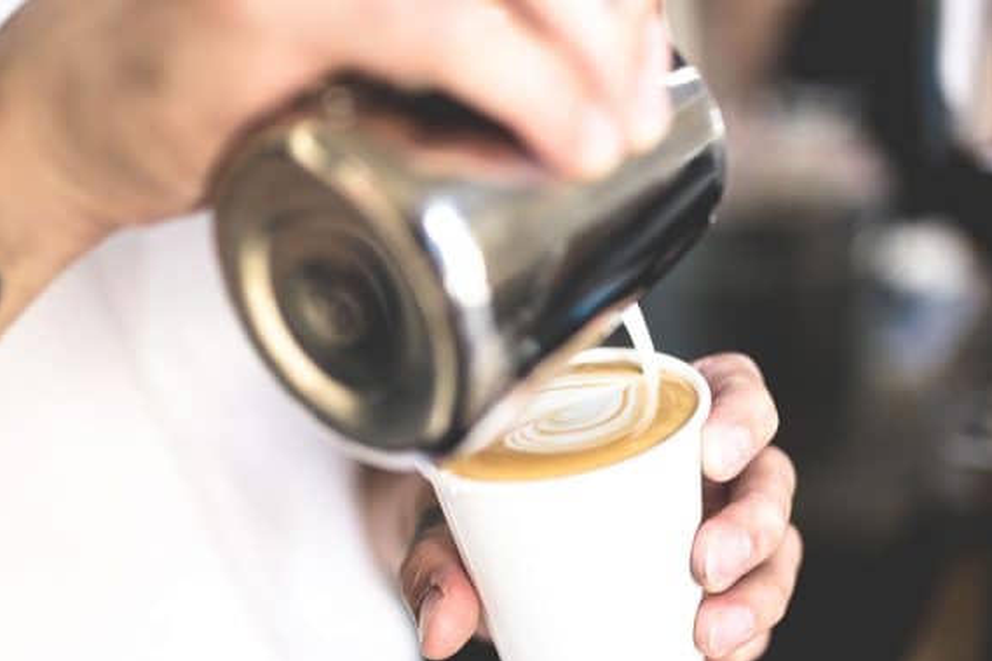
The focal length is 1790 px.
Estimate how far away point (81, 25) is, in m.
0.435
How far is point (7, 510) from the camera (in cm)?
59.4
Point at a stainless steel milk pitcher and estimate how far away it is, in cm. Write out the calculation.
Pixel: (443, 257)
Endpoints: (231, 295), (719, 201)
Apparent size = sqrt((719 - 231)^2 + (295 - 201)^2) = 497 px
Real size: about 11.6 cm
Depth = focal length * real size / apparent size = 1790 * 11.6 / 497 = 41.8 cm
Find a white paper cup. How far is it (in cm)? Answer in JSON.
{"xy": [595, 590], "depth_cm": 51.0}
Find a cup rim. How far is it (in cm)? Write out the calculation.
Pixel: (612, 358)
Endpoints: (445, 480), (699, 372)
Apparent size = sqrt((699 - 445)^2 + (480 - 372)^2) = 276 px
Real size: about 8.5 cm
Depth = focal length * real size / apparent size = 1790 * 8.5 / 276 = 55.1 cm
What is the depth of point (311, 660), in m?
0.681
